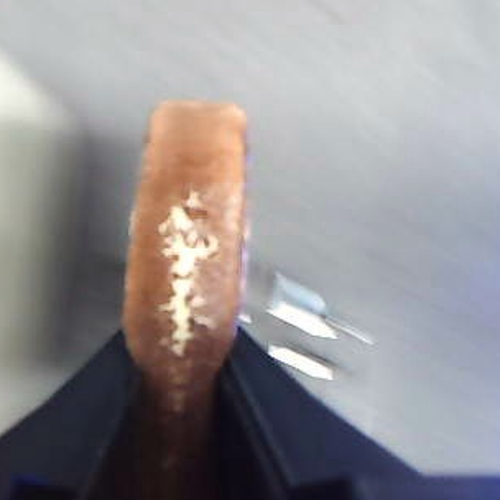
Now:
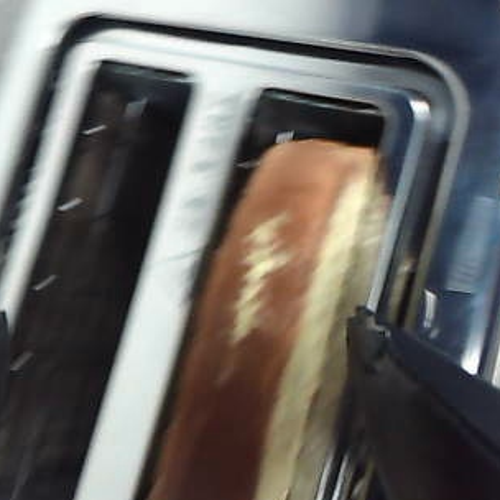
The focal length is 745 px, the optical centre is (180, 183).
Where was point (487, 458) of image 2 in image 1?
on the gripper
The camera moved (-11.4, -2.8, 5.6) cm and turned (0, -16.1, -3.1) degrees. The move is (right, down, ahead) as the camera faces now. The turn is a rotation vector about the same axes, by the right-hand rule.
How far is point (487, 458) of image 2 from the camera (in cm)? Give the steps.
Same point in image 1: it moves with the camera, so can't triangulate
Depth ≈ 8.5 cm
